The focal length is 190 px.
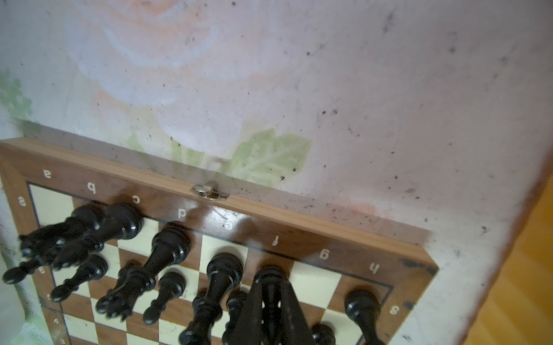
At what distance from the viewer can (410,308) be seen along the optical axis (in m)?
0.104

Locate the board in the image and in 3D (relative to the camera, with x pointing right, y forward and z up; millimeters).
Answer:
(158, 205), at (-59, 102, -12)

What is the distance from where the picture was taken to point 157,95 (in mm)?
97

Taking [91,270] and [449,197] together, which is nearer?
[449,197]

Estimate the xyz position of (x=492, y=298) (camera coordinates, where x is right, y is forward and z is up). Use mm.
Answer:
(117, 102, -57)

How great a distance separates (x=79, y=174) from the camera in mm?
102

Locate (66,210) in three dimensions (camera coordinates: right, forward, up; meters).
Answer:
(-0.118, 0.111, -0.014)

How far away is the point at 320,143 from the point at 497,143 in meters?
0.076

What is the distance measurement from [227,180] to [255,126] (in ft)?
0.107

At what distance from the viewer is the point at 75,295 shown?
5.43 inches

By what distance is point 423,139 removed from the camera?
8.9cm

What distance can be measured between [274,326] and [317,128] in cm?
8.4

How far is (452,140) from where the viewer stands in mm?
87

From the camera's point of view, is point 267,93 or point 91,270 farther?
point 91,270

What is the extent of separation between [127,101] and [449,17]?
0.146 meters

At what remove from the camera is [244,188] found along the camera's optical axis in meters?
0.109

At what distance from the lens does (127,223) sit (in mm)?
99

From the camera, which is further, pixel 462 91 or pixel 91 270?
pixel 91 270
